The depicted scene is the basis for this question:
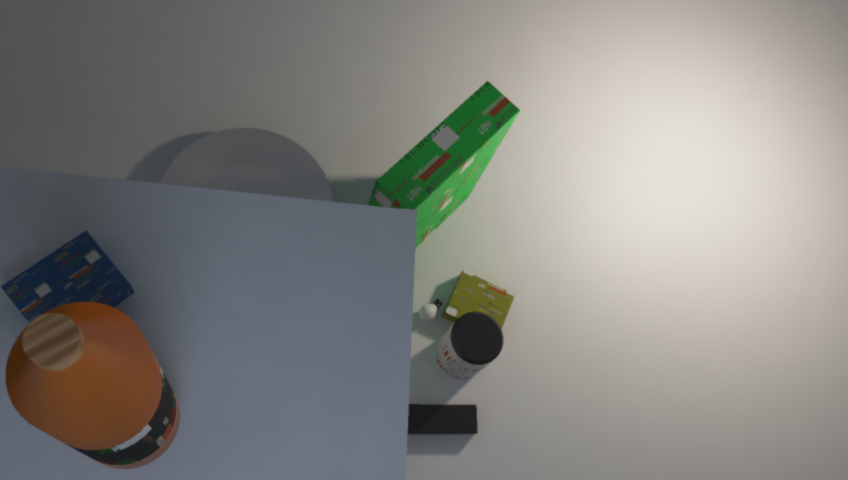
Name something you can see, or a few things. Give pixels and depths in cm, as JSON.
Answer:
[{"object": "can", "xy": [469, 345], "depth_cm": 112.1}]

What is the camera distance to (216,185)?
124.5 centimetres

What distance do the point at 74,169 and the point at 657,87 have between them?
3.168ft

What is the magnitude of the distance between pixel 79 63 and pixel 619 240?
887 mm

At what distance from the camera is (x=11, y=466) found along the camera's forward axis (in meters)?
0.722

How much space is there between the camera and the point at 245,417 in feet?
2.534

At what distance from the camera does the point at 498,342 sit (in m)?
1.130

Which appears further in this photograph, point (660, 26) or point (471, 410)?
point (660, 26)

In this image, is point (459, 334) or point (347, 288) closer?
point (347, 288)

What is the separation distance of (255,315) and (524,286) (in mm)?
574

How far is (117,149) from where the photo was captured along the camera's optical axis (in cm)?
124.0

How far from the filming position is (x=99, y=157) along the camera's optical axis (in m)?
1.230

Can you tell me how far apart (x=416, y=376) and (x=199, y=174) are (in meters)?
0.439

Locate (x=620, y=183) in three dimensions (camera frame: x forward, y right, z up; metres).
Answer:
(1.380, 0.325, 0.094)

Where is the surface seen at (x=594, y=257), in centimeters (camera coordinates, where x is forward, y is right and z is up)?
(132.4, 27.1, -2.8)

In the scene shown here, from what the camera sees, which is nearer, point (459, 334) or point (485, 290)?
point (459, 334)

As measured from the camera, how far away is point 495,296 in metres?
1.241

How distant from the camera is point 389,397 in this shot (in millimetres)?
804
